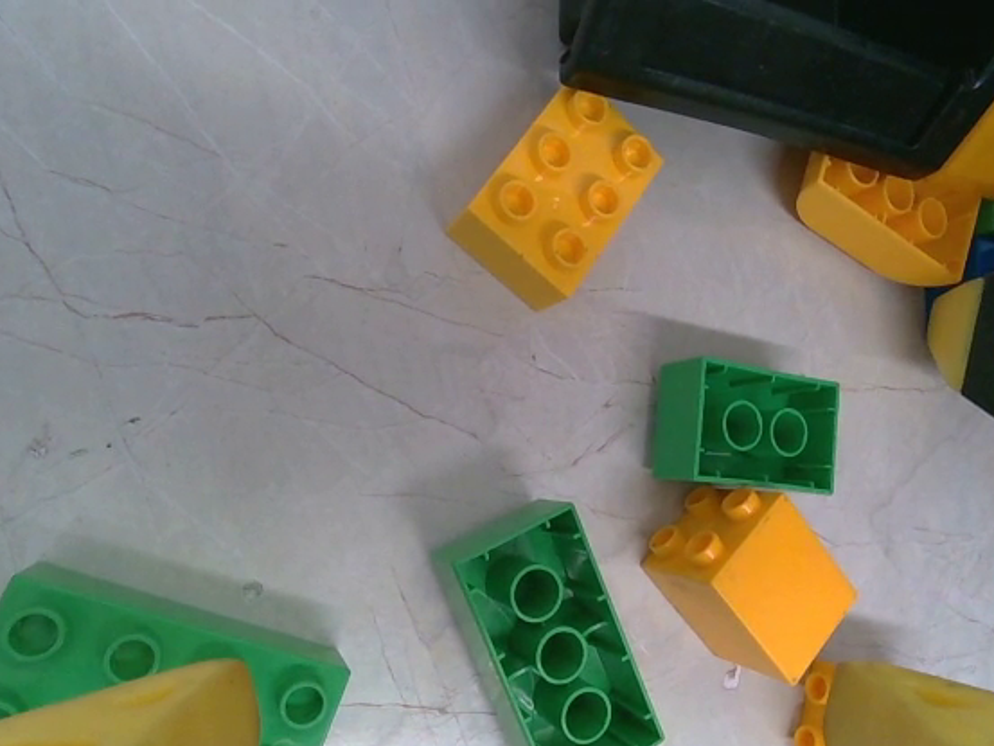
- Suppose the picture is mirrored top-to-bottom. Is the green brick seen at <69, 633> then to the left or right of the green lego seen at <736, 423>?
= left
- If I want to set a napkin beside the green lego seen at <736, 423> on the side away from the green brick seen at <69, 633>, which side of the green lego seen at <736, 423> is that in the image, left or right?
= right
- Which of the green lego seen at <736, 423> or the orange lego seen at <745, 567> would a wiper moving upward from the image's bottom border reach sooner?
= the orange lego
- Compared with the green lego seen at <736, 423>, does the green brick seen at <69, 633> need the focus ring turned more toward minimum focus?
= yes
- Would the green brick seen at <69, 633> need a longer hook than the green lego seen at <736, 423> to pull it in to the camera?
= no
